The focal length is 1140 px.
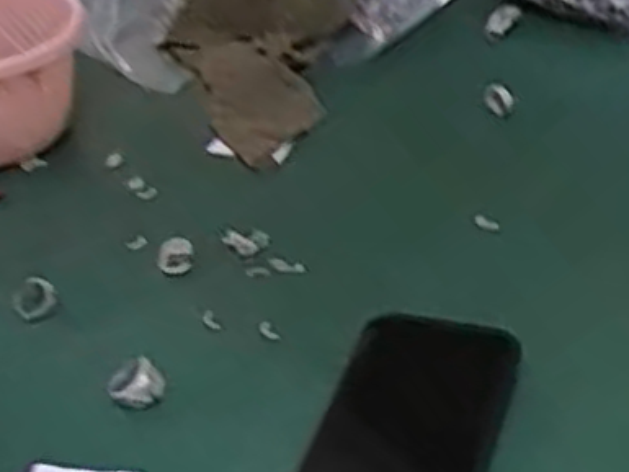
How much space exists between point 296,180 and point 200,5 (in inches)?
7.81

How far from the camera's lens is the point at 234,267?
641 mm

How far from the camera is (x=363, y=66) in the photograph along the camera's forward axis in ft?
2.670

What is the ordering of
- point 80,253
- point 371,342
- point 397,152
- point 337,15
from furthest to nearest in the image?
point 337,15 → point 397,152 → point 80,253 → point 371,342

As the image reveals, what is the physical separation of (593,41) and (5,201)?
44.1cm

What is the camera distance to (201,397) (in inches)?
22.26

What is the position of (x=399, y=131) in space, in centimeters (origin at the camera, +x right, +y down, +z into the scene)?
(5.5, -6.8, 74.9)

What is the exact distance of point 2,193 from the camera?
70.2 cm

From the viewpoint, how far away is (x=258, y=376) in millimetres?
573

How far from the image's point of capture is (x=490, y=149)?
755 millimetres

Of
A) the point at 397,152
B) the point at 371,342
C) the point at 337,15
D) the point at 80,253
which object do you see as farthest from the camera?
the point at 337,15

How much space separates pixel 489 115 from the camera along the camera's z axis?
2.508 ft

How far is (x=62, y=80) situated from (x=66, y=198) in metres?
0.074

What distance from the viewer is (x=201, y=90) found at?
78.9cm

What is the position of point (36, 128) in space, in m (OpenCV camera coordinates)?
(-0.173, -0.067, 0.714)

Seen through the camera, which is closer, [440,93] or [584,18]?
[440,93]

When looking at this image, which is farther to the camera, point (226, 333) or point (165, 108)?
point (165, 108)

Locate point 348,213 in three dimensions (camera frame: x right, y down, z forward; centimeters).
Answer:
(2.1, -1.4, 71.7)

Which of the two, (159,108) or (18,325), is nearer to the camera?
(18,325)

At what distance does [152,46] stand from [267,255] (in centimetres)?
26.3

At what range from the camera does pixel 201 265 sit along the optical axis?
643mm

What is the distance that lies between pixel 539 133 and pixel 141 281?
0.982ft

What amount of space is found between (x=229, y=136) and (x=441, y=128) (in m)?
0.139
